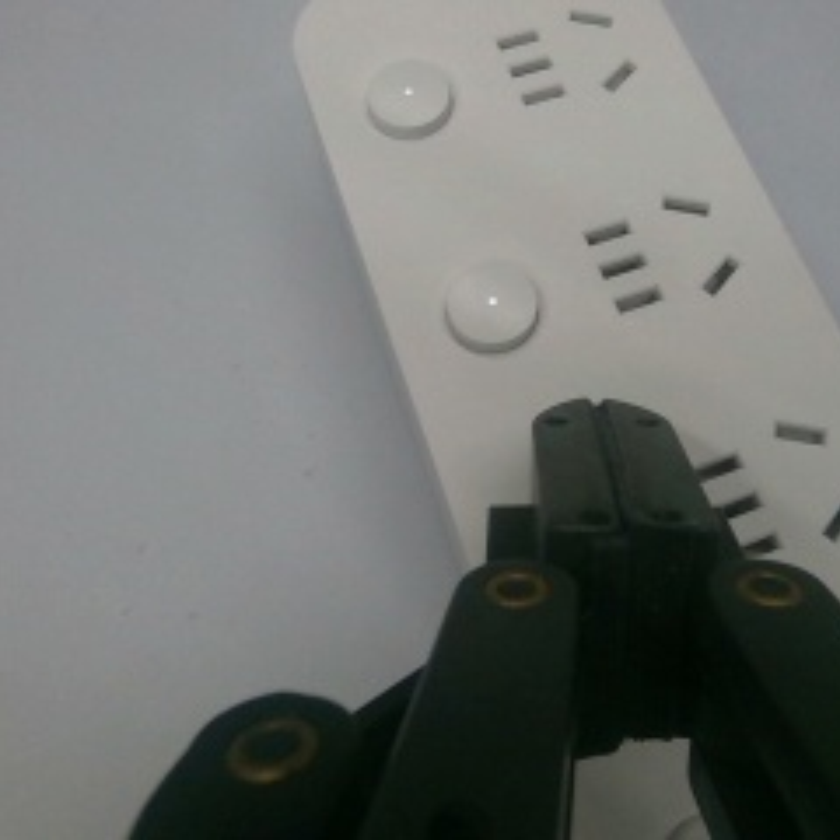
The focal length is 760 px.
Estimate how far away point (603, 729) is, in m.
0.08
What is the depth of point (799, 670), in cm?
6.0
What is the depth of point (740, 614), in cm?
6.7
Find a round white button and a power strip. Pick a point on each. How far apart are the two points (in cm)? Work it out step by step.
Round white button: pixel (411, 96), depth ≈ 12.9 cm
Power strip: pixel (586, 271), depth ≈ 12.1 cm
Gap across the image ≈ 4.3 cm
Depth gap = 12.9 − 12.1 = 0.8 cm
Straight-line distance = √(gap across the image² + depth gap²) = √(4.3² + 0.8²) = 4.4 cm
